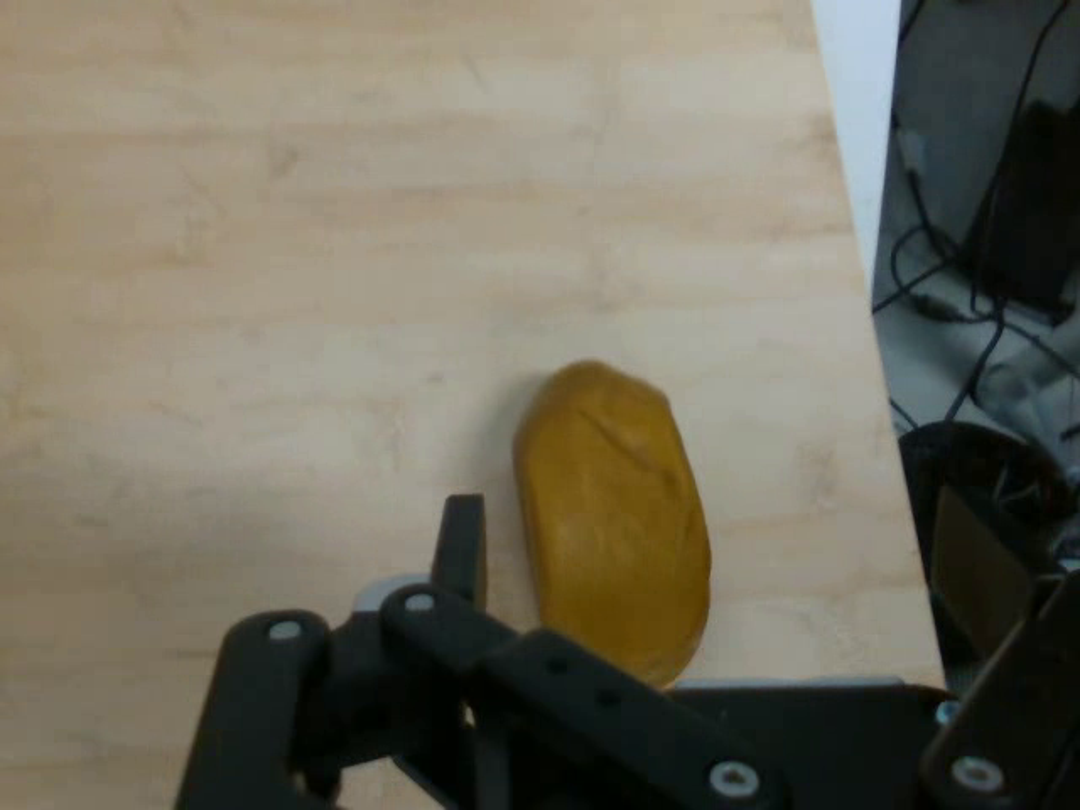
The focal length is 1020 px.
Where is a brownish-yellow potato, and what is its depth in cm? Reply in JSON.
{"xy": [616, 535], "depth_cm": 26.5}
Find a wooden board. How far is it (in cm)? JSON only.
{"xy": [313, 232], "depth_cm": 33.2}
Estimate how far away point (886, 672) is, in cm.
31.2
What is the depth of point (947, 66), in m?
1.056
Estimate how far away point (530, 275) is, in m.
0.337
